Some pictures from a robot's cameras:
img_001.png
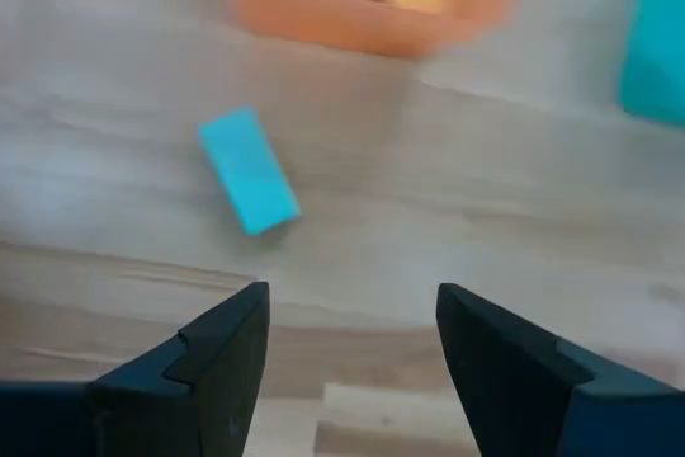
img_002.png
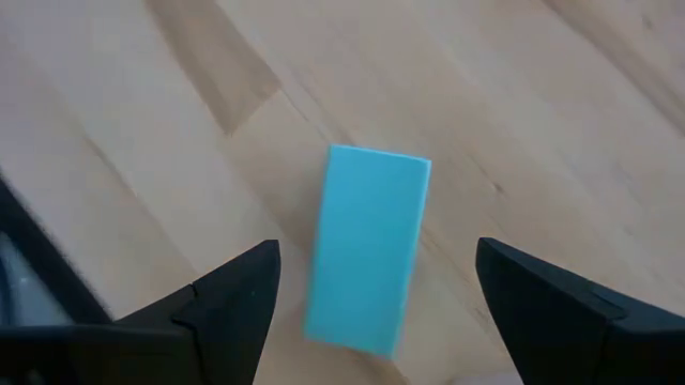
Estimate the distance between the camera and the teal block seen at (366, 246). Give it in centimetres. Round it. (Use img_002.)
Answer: 10 centimetres
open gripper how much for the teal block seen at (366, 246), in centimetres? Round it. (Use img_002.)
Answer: 3 centimetres
